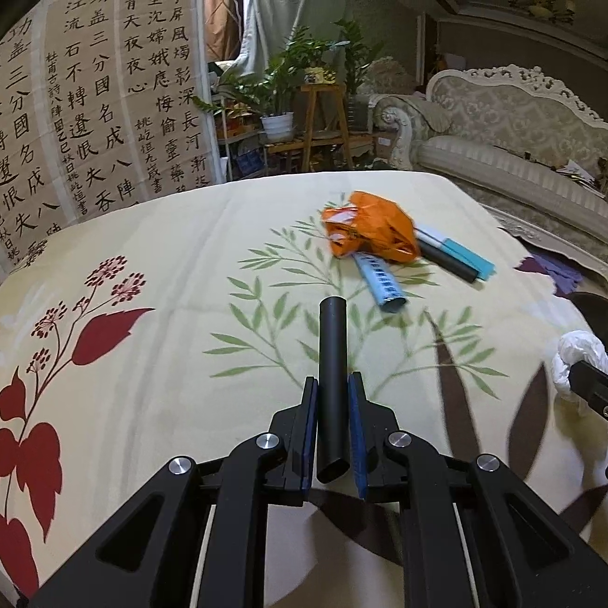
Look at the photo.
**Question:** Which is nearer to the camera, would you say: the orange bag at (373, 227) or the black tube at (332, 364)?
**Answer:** The black tube.

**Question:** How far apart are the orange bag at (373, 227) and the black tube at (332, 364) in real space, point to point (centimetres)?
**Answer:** 12.0 centimetres.

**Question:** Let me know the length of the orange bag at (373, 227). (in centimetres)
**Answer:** 7.1 centimetres.

